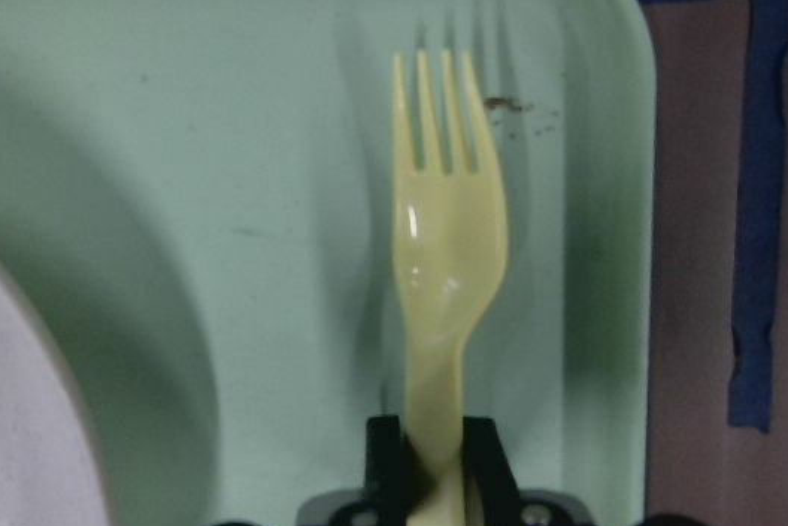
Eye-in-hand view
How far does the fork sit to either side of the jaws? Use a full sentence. The lateral shift required before the jaws line up with the fork is 0.3 cm to the right.
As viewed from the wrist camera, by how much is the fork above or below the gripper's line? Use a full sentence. The vertical component of the fork's offset from the gripper axis, in the wrist image, is 5.7 cm up.
